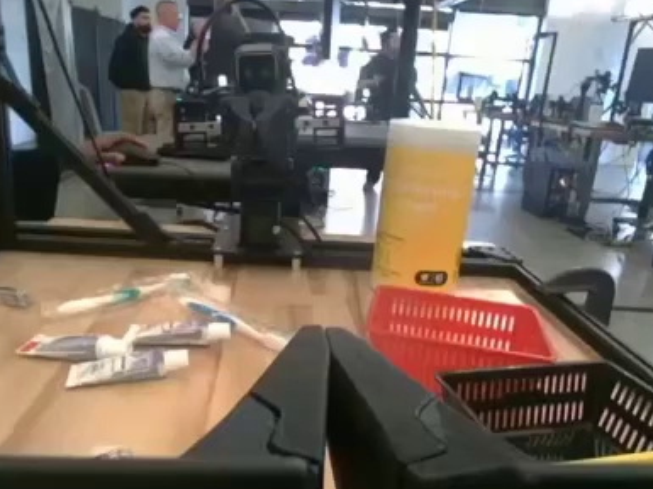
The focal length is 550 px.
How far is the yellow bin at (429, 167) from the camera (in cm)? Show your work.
Physical span ≈ 9.9 cm
Opposite edges: (382, 198), (468, 208)
Span in the image = √((468 - 382)² + (208 - 198)²) = 87 px
Distance from the camera = focal length · physical span / span in the image = 550 · 9.9 / 87 = 62.6 cm
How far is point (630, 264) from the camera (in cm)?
369.6
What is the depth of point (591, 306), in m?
0.690
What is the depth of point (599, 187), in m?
4.493
